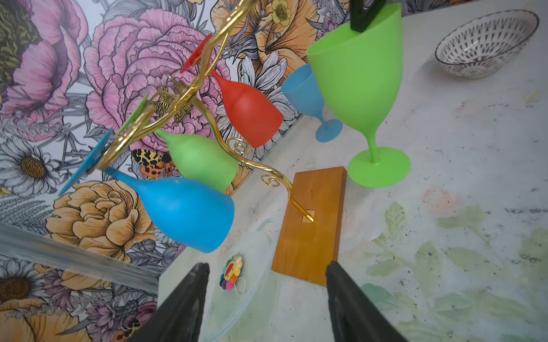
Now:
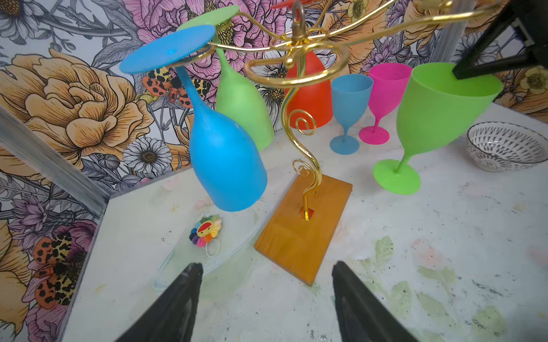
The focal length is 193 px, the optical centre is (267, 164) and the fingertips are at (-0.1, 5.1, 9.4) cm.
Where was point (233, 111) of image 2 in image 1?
[186, 166]
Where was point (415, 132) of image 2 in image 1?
[355, 99]
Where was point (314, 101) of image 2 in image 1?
[254, 119]
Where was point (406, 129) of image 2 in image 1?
[343, 102]
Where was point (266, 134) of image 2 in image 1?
[227, 167]
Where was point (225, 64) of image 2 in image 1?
[164, 134]
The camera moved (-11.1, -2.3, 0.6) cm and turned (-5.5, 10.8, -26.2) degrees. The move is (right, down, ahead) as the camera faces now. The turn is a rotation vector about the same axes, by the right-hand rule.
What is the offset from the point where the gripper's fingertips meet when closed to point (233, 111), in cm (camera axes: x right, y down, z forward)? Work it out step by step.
Match in image 1: (186, 166)
Lens distortion: small
Without the rotation = (186, 166) rotated by (5.5, -10.8, 26.2) degrees = (152, 98)
Parallax in x = 152 − 233 = -81 px
Pixels from centre = 152 − 267 = -115 px
Depth = (focal length × move right − pixels from centre × move ahead) ÷ parallax = (193 × (-11.1) − (-115) × 0.6) ÷ (-81) = (-2142.3 − (-69)) ÷ (-81) = -2073.3 ÷ (-81) = 25.6 cm
Right of the camera ≈ -4.4 cm
Down from the camera ≈ -6.6 cm
Offset = (right, down, depth) − fingertips = (-4.4, -6.6, 25.6) − (-0.1, 5.1, 9.4) = (-4.3, -11.7, 16.2) cm
Between the fingers? no
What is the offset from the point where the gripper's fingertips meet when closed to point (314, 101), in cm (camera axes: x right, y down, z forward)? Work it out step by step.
Match in image 1: (254, 119)
Lens distortion: small
Without the rotation = (254, 119) rotated by (5.5, -10.8, 26.2) degrees = (244, 89)
Parallax in x = 244 − 314 = -70 px
Pixels from centre = 244 − 267 = -23 px
Depth = (focal length × move right − pixels from centre × move ahead) ÷ parallax = (193 × (-11.1) − (-23) × 0.6) ÷ (-70) = (-2142.3 − (-13.8)) ÷ (-70) = -2128.5 ÷ (-70) = 30.4 cm
Right of the camera ≈ 7.4 cm
Down from the camera ≈ -9.3 cm
Offset = (right, down, depth) − fingertips = (7.4, -9.3, 30.4) − (-0.1, 5.1, 9.4) = (7.5, -14.4, 21.0) cm
Between the fingers? no
